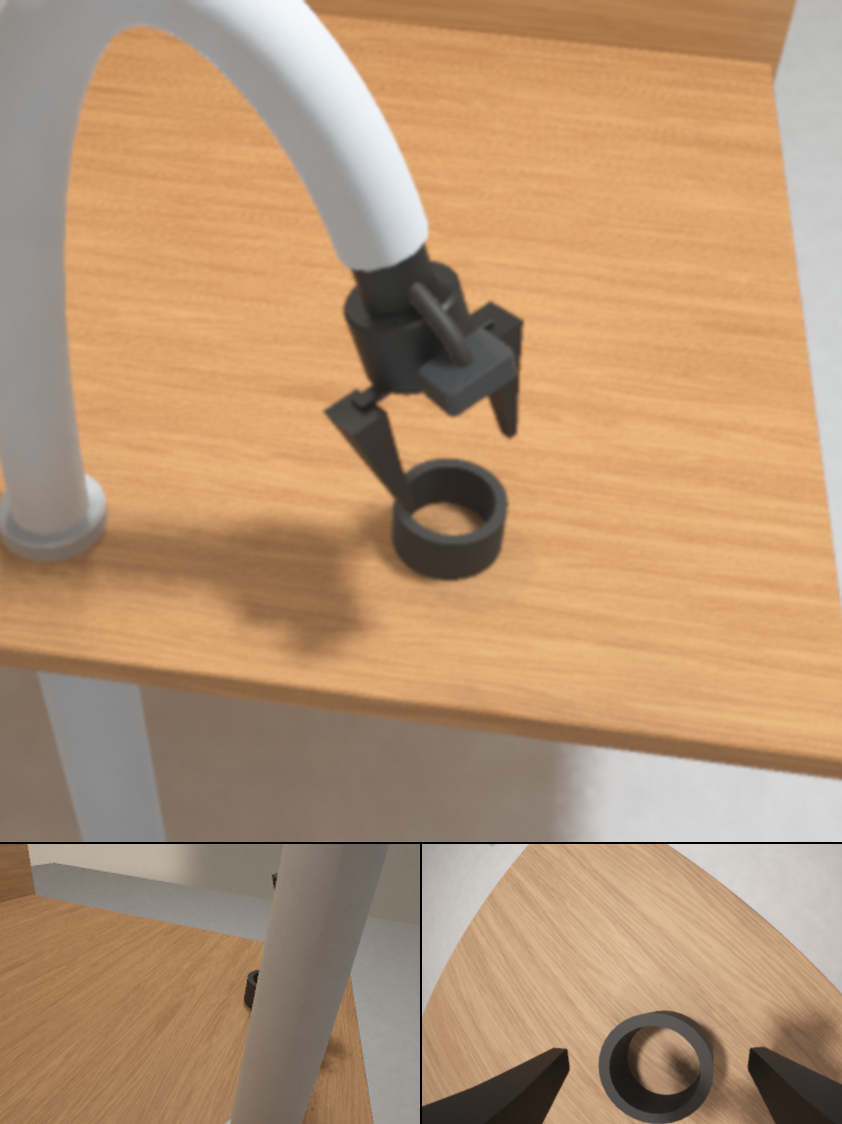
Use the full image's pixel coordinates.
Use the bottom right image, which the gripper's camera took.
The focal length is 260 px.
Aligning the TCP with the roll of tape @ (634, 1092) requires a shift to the left.
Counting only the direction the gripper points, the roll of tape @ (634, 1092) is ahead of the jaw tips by 0.088 m.
